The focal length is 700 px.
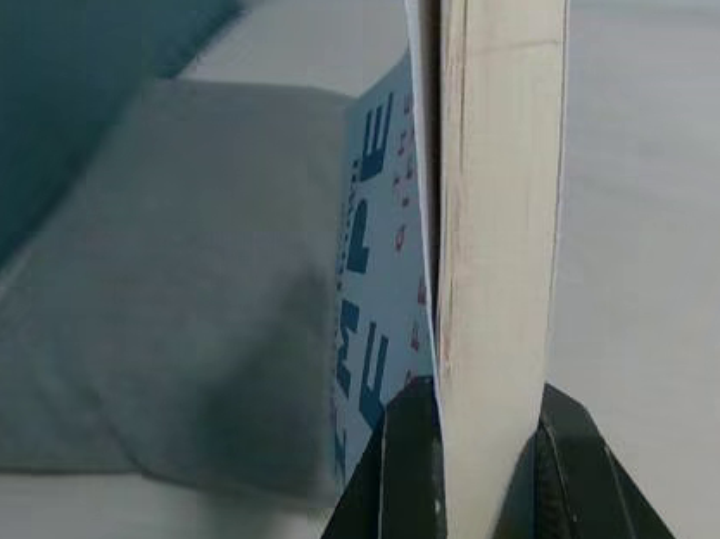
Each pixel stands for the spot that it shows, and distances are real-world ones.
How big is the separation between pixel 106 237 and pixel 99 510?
169mm

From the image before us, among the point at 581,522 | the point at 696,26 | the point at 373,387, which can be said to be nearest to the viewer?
the point at 581,522

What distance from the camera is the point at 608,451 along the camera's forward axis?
0.08 metres

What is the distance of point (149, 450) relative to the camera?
402 millimetres

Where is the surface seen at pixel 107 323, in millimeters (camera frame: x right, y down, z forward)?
(-143, 32, 412)

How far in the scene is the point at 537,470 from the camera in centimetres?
8.1

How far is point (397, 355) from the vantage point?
13.9 cm

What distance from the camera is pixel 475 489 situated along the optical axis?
0.266 feet

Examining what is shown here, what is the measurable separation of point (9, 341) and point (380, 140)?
0.33 meters

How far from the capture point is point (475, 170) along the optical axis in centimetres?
8.2

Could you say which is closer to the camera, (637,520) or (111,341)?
(637,520)

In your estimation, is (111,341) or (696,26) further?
(696,26)

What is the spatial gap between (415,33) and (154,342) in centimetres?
34.5

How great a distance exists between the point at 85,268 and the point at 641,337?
369mm

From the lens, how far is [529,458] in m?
0.08

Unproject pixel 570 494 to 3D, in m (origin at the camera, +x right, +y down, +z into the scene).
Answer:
(0.022, 0.024, 0.072)

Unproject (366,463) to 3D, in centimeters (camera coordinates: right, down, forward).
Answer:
(0.1, 2.2, 7.9)

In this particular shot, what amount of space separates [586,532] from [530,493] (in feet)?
0.04

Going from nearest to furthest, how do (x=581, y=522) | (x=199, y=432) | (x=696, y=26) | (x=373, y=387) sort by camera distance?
(x=581, y=522) → (x=373, y=387) → (x=199, y=432) → (x=696, y=26)

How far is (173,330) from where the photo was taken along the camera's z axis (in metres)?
0.40

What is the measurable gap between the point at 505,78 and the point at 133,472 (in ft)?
1.32

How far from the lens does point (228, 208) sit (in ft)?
1.54

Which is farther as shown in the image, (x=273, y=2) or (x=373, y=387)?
(x=273, y=2)
